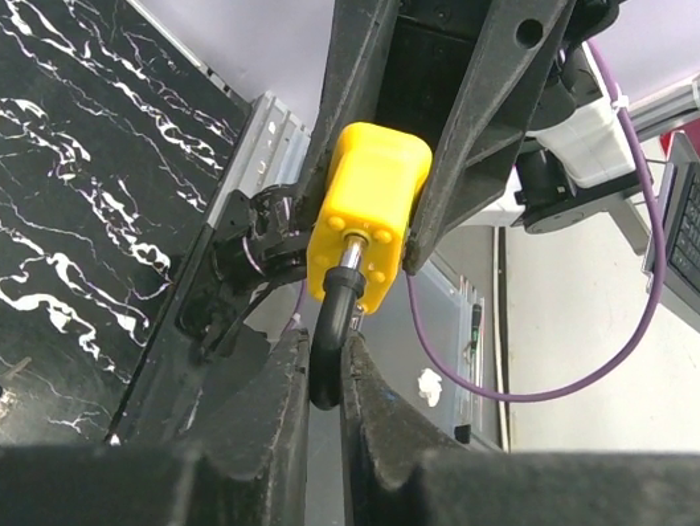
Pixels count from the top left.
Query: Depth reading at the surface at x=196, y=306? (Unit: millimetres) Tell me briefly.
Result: 570 millimetres or so.
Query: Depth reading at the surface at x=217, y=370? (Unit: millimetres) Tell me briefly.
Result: 576 millimetres or so.
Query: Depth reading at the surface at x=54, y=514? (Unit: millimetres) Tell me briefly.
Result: 30 millimetres or so.
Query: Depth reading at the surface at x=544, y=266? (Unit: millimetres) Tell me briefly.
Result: 3051 millimetres or so.
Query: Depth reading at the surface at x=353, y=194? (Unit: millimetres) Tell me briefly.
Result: 150 millimetres or so.
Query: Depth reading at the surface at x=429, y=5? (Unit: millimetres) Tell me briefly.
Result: 204 millimetres or so.
